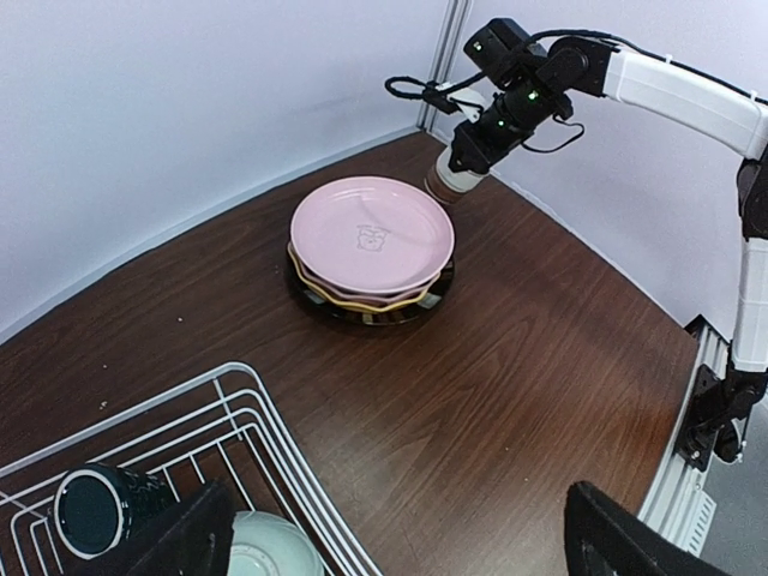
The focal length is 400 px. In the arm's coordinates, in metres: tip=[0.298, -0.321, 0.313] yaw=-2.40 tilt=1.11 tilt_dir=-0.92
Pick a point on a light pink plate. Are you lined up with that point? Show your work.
Light pink plate: pixel (372, 234)
Spot straight below the gripper: (341, 557)
Error right in the image ≈ 0.008 m
Error up in the image ≈ 0.367 m
Image right, in the arm's axes = (cos(yaw), sin(yaw)) = (cos(-2.40), sin(-2.40)) = (-0.737, -0.675)
Image up, in the arm's axes = (-sin(yaw), cos(yaw)) = (0.675, -0.737)
Move = error right × image right + error up × image up = 0.008 × (-0.737, -0.675) + 0.367 × (0.675, -0.737) = (0.242, -0.276) m
Target = tip + move = (0.298, -0.321) + (0.242, -0.276) = (0.540, -0.597) m
Distance to move = √(0.242² + (-0.276)²) = 0.367 m
Lined up (within 0.02 m)? 0.367 ≥ 0.02, so no
